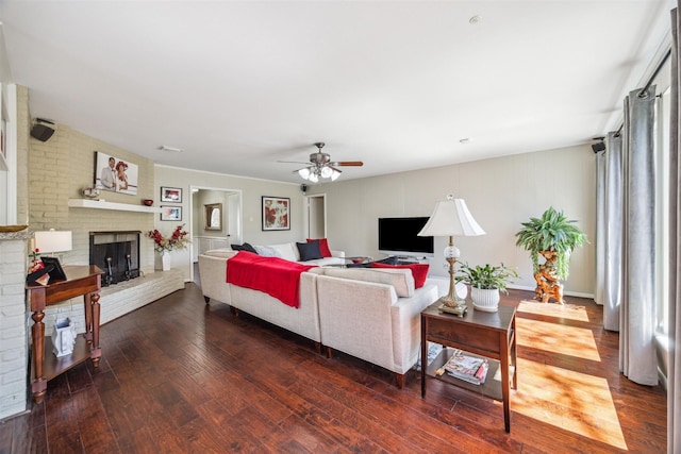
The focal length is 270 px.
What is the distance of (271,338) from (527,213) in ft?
14.8

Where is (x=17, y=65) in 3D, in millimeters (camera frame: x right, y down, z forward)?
(-2421, -1213, 2023)

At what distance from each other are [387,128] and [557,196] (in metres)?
3.14

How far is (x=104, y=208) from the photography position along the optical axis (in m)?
3.85

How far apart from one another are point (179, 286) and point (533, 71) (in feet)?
18.9

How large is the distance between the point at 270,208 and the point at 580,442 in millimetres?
6628

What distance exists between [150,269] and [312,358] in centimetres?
387

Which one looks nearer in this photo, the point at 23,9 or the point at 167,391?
the point at 23,9

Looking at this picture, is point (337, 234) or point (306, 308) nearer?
point (306, 308)

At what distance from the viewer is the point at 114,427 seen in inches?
65.2

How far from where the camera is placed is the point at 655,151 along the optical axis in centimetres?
218

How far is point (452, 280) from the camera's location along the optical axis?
6.25 ft

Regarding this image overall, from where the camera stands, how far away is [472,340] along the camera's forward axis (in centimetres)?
170

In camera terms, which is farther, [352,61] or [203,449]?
[352,61]

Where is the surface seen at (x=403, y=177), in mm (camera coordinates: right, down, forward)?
(1414, -1117, 6027)

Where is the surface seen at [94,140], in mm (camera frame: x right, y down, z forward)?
(-3434, -1201, 3762)

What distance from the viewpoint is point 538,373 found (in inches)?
86.4

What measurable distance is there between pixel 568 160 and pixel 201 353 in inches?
223

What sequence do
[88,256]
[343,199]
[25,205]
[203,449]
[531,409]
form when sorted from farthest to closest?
[343,199] > [88,256] > [25,205] > [531,409] > [203,449]

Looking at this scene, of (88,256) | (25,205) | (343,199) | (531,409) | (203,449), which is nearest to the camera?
(203,449)

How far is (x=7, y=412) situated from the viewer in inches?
67.6

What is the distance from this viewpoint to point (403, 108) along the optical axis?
2789 mm

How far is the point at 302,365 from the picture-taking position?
92.8 inches
